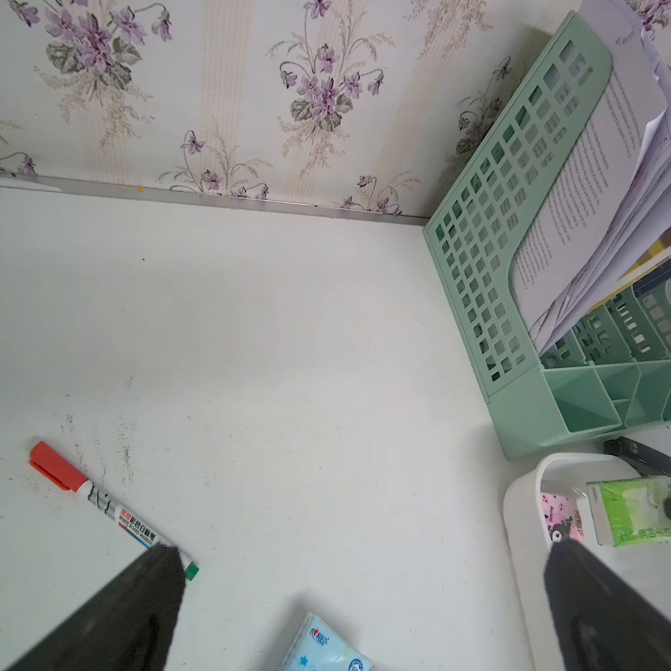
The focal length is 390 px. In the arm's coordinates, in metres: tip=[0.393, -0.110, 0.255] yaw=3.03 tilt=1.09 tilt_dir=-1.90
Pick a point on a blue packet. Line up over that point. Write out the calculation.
Blue packet: pixel (326, 665)
Going straight down, the gripper lands at: (241, 595)
Offset right in the picture: about 0.060 m
Offset up in the picture: about -0.040 m
Picture right, in the arm's axes = (cos(yaw), sin(yaw)) = (cos(3.03), sin(3.03)) = (-0.994, 0.111)
Picture up, in the arm's axes = (-sin(yaw), cos(yaw)) = (-0.111, -0.994)
Move = offset right * picture right + offset up * picture up = 0.060 * (-0.994, 0.111) + (-0.040) * (-0.111, -0.994) = (-0.055, 0.046) m
New position = tip + move = (0.393, -0.110) + (-0.055, 0.046) = (0.338, -0.064) m
Length of the move = sqrt((-0.055)^2 + 0.046^2) = 0.072 m
Lined up before the move (within 0.02 m)? 0.072 >= 0.02, so no
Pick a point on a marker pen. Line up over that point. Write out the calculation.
Marker pen: pixel (46, 458)
Going straight down, the gripper lands at: (241, 595)
Offset right in the picture: about -0.148 m
Offset up in the picture: about 0.075 m
Picture right, in the arm's axes = (cos(yaw), sin(yaw)) = (cos(3.03), sin(3.03)) = (-0.994, 0.111)
Picture up, in the arm's axes = (-sin(yaw), cos(yaw)) = (-0.111, -0.994)
Move = offset right * picture right + offset up * picture up = -0.148 * (-0.994, 0.111) + 0.075 * (-0.111, -0.994) = (0.139, -0.091) m
New position = tip + move = (0.393, -0.110) + (0.139, -0.091) = (0.532, -0.201) m
Length of the move = sqrt(0.139^2 + (-0.091)^2) = 0.166 m
Lined up before the move (within 0.02 m)? 0.166 >= 0.02, so no
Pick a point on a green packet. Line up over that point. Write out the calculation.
Green packet: pixel (625, 502)
Going straight down, the gripper lands at: (241, 595)
Offset right in the picture: about 0.332 m
Offset up in the picture: about 0.069 m
Picture right, in the arm's axes = (cos(yaw), sin(yaw)) = (cos(3.03), sin(3.03)) = (-0.994, 0.111)
Picture up, in the arm's axes = (-sin(yaw), cos(yaw)) = (-0.111, -0.994)
Move = offset right * picture right + offset up * picture up = 0.332 * (-0.994, 0.111) + 0.069 * (-0.111, -0.994) = (-0.338, -0.032) m
New position = tip + move = (0.393, -0.110) + (-0.338, -0.032) = (0.055, -0.142) m
Length of the move = sqrt((-0.338)^2 + (-0.032)^2) = 0.340 m
Lined up before the move (within 0.02 m)? 0.340 >= 0.02, so no
